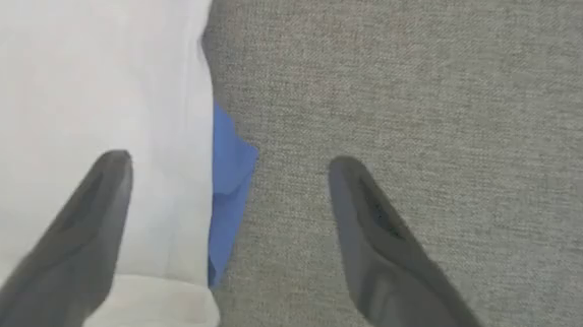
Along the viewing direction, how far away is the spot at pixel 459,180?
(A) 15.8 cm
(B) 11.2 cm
A
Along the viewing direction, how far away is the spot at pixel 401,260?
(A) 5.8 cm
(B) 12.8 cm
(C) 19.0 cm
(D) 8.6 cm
D
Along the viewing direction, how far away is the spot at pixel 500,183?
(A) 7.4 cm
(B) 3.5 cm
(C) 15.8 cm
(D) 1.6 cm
C
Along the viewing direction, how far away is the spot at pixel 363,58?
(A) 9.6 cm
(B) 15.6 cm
B
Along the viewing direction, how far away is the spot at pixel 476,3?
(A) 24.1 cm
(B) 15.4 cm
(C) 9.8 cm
B
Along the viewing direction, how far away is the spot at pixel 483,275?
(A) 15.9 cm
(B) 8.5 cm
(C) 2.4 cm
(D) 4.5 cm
A
